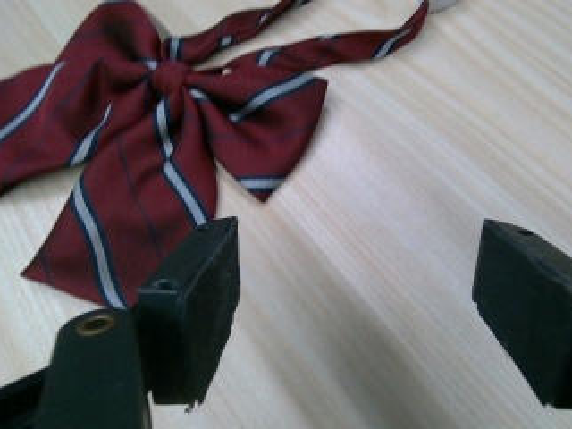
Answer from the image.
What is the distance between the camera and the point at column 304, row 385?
13.1 centimetres
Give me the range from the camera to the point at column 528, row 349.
7.4 centimetres
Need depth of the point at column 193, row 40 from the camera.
18.4 centimetres
